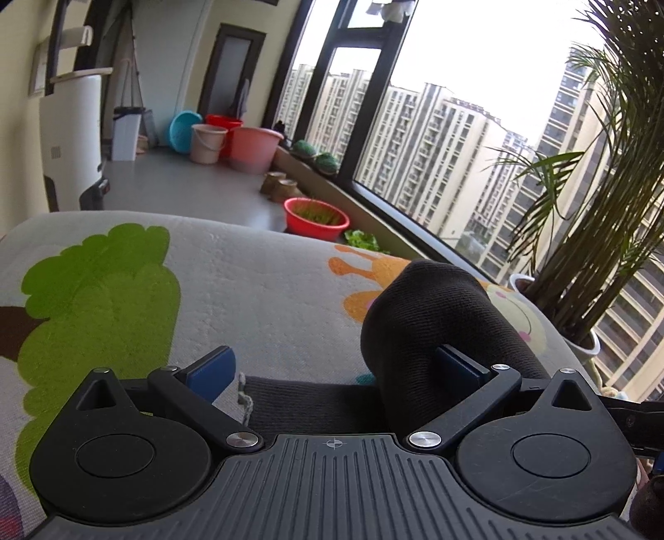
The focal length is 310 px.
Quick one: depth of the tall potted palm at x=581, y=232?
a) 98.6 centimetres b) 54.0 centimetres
b) 54.0 centimetres
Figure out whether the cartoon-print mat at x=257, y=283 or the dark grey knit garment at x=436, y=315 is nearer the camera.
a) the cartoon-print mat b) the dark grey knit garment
b) the dark grey knit garment
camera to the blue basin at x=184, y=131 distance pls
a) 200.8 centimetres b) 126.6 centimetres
a) 200.8 centimetres
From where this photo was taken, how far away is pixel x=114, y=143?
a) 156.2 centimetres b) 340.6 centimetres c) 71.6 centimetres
a) 156.2 centimetres
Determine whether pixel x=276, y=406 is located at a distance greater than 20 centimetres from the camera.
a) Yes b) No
b) No
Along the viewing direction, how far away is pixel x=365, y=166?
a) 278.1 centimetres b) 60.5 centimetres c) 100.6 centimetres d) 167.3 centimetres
d) 167.3 centimetres
